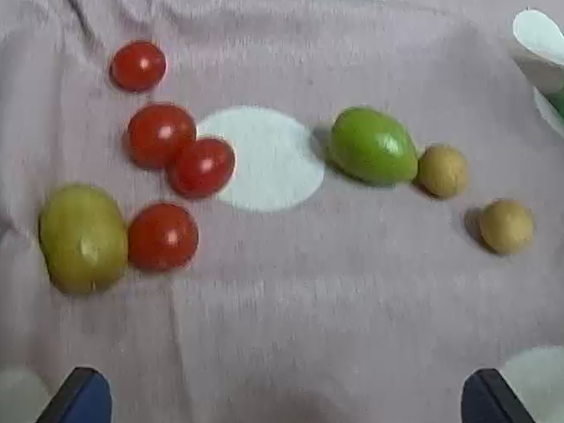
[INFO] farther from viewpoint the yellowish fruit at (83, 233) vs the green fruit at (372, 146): green fruit
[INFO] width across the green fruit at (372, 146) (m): 0.044
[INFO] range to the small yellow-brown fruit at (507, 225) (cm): 22.5
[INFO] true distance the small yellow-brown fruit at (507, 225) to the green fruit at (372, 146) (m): 0.074
